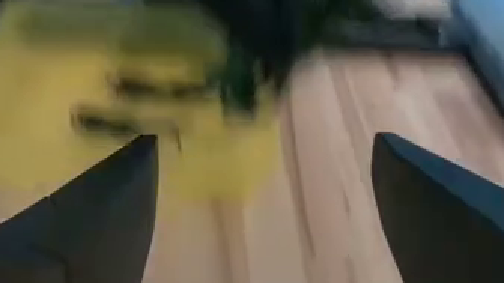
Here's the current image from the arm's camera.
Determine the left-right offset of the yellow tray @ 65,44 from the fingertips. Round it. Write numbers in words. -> Eighteen centimetres left
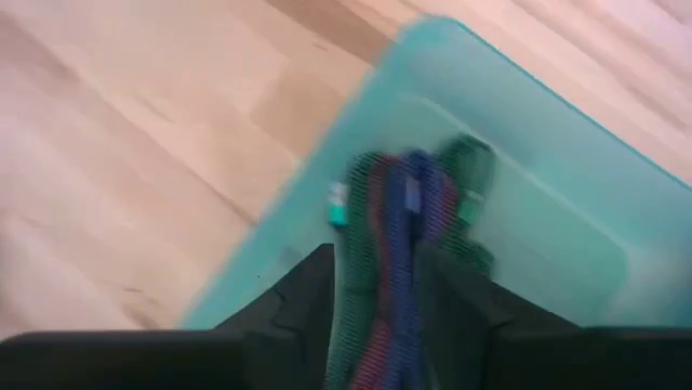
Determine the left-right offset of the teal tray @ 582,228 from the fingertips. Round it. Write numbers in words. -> Thirteen centimetres right
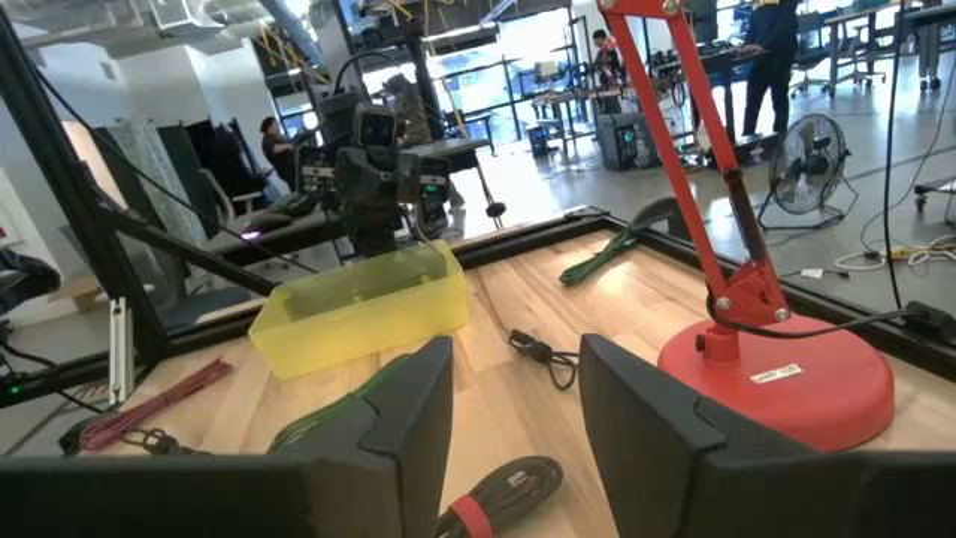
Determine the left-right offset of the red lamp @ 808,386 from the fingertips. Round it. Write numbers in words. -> Twenty-one centimetres right
